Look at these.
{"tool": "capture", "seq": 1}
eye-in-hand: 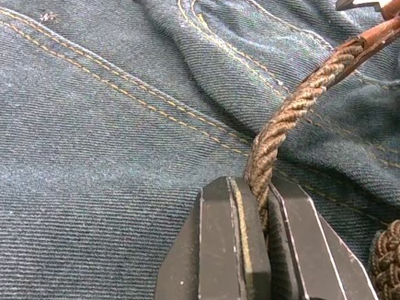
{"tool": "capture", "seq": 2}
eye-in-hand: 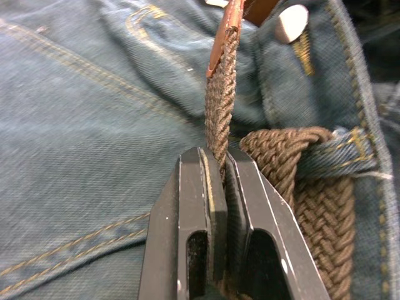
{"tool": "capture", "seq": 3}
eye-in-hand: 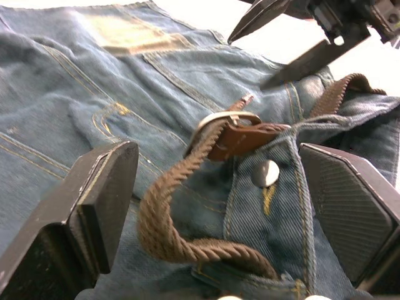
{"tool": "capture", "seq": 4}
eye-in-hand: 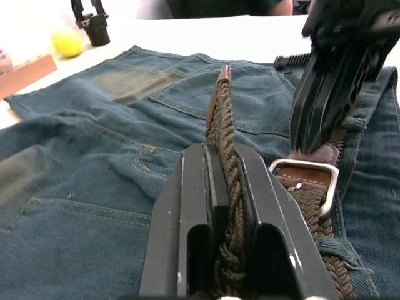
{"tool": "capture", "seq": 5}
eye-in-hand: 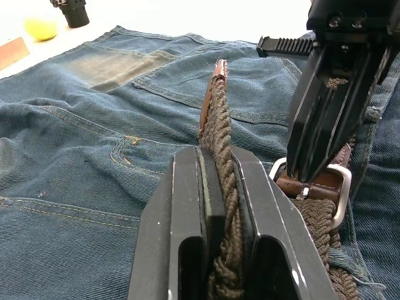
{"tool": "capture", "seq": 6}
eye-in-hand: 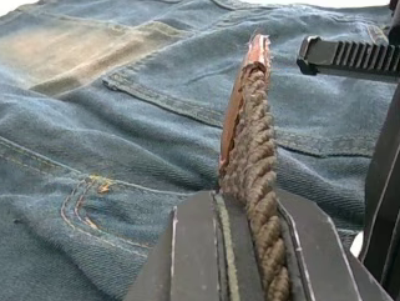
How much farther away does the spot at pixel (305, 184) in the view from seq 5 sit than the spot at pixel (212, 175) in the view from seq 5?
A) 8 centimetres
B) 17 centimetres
A
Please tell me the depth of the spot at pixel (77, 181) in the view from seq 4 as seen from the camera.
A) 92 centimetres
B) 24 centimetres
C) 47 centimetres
B
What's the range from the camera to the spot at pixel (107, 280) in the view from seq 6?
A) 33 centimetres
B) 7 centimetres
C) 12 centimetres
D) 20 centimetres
D
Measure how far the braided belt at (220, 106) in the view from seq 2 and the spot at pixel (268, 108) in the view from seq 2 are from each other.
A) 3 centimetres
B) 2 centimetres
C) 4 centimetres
C
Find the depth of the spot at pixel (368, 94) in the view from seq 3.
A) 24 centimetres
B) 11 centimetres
A
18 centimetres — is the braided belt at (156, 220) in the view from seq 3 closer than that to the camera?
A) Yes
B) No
A
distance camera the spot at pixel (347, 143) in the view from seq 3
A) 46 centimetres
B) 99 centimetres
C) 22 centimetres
C
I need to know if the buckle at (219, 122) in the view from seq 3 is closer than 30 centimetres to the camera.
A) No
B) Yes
B
